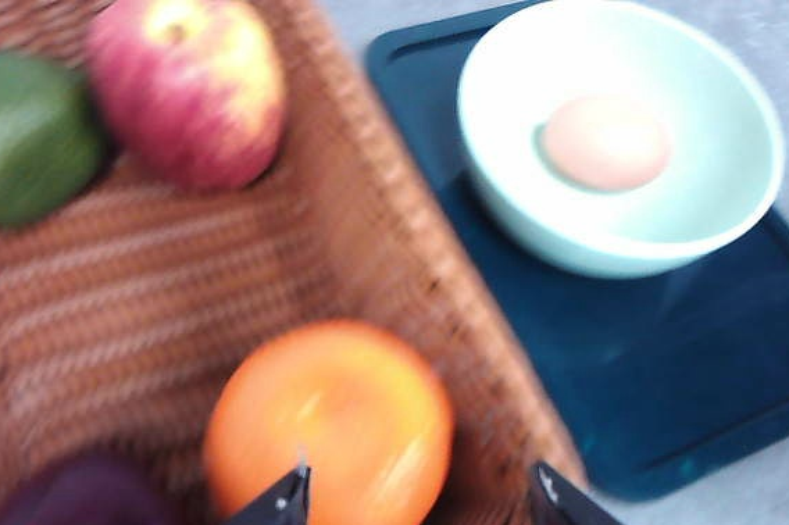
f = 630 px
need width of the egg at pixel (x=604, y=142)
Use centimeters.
Approximately 6.4 cm.
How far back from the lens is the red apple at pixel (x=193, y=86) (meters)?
0.225 m or so.
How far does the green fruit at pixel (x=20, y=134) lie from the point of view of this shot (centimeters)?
22.8 cm.
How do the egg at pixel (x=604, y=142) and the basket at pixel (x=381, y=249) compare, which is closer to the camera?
The closer one is the basket.
